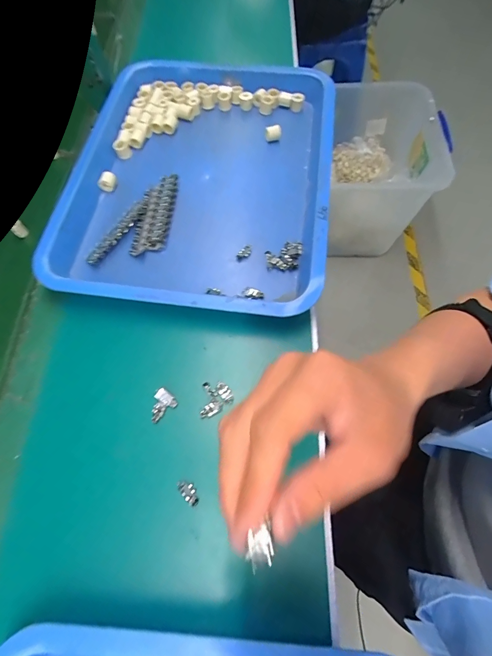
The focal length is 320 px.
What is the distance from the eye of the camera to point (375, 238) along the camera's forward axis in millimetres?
1202

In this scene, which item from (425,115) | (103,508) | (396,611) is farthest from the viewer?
(425,115)

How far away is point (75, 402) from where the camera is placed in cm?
35.3

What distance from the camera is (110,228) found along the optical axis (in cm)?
42.1

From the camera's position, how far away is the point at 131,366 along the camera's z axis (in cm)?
37.9

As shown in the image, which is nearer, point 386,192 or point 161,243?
point 161,243

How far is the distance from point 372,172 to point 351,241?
0.26 m

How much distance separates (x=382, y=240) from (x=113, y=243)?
108.5cm

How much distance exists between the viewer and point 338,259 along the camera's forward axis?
1.33m

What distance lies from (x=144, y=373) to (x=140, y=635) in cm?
23.2

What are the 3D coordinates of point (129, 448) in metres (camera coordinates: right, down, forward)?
(-0.129, 0.133, 0.352)

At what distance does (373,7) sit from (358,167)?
525 millimetres

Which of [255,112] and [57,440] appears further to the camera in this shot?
[255,112]

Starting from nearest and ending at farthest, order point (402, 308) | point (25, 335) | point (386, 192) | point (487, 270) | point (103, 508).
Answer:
1. point (103, 508)
2. point (25, 335)
3. point (386, 192)
4. point (402, 308)
5. point (487, 270)

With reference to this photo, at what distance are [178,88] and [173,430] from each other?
535mm

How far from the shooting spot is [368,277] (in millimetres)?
1344

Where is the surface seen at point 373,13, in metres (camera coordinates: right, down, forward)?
(0.450, -1.113, 1.127)

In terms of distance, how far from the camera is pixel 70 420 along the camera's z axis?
1.131 ft

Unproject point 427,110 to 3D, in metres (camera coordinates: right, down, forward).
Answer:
(0.620, -0.746, 1.089)

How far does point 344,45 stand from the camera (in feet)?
3.88

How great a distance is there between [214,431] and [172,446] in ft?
0.16

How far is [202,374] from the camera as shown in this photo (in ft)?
1.29

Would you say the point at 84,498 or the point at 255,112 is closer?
the point at 84,498
